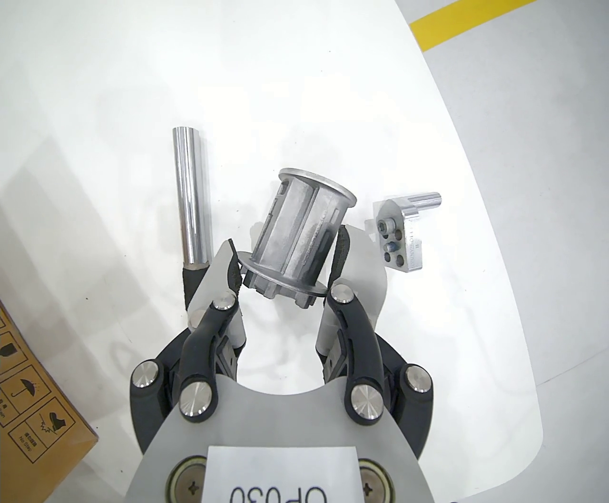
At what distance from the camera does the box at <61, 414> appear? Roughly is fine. 19 cm
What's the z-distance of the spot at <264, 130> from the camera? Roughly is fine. 14 cm
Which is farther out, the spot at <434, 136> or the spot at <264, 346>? The spot at <264, 346>
